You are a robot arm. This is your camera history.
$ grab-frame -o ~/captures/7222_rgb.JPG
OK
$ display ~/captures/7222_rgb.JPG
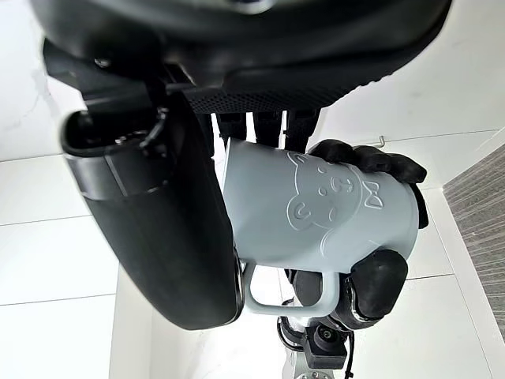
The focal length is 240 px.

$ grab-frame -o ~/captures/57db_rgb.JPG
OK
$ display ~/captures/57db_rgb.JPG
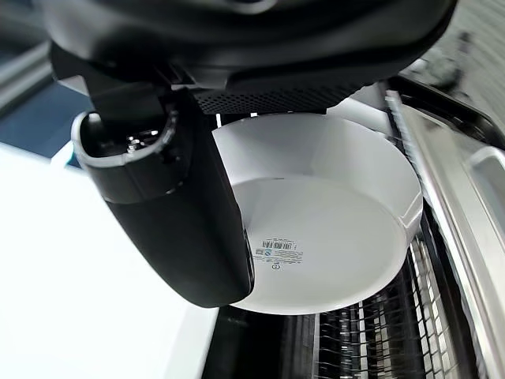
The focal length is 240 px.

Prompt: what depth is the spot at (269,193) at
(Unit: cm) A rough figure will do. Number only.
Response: 10

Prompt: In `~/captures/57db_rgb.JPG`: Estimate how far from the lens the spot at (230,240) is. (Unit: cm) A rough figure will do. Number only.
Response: 7

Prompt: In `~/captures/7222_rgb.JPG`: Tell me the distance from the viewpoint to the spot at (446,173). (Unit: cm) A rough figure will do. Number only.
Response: 81

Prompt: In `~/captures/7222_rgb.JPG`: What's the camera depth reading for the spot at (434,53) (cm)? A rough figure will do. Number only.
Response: 43

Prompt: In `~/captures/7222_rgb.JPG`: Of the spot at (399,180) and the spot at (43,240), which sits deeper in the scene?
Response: spot at (43,240)

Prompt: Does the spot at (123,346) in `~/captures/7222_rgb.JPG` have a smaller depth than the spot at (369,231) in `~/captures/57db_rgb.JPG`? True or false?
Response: false

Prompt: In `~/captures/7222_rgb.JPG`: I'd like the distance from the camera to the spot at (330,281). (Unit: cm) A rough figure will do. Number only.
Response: 14

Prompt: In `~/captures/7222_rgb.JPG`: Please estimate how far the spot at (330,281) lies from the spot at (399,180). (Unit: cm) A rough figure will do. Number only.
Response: 7

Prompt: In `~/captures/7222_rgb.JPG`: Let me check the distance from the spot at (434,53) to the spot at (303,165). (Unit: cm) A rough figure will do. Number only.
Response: 50

